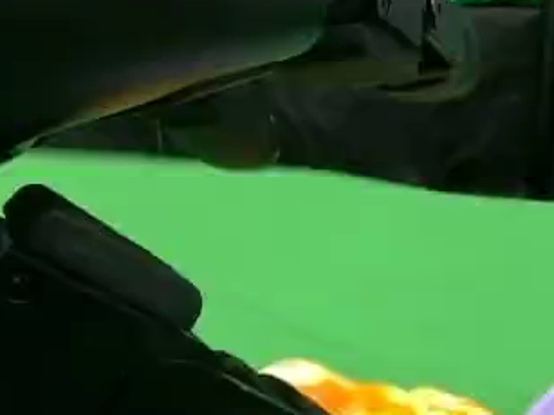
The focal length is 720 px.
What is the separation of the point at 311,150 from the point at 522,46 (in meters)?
0.256

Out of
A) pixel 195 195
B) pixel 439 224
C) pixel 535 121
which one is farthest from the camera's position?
pixel 535 121

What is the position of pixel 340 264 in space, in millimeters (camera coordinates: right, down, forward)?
(39, 35, 430)

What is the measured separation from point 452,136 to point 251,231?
0.370m

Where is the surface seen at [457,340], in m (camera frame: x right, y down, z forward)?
(0.088, 0.065, 0.338)

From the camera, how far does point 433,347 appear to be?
335mm

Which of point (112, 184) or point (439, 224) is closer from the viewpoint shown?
point (439, 224)

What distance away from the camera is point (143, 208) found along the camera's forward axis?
55.6cm

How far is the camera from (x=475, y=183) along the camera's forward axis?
778 millimetres

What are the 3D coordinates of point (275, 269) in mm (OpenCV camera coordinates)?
(-1, 38, 432)

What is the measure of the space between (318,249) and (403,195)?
10.5 cm

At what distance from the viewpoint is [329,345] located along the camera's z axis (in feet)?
1.133

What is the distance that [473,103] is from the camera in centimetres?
77.1

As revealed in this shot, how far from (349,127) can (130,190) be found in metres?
0.288

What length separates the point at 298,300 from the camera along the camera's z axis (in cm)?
39.3

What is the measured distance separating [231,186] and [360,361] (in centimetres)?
27.6

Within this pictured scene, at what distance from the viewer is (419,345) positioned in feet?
1.103

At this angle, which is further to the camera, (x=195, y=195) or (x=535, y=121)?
(x=535, y=121)

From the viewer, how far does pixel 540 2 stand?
76.1 centimetres

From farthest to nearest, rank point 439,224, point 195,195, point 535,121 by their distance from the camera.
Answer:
point 535,121 → point 195,195 → point 439,224

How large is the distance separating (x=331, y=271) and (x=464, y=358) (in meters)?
0.117

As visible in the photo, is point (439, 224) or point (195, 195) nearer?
point (439, 224)

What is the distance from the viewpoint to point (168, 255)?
1.539 feet
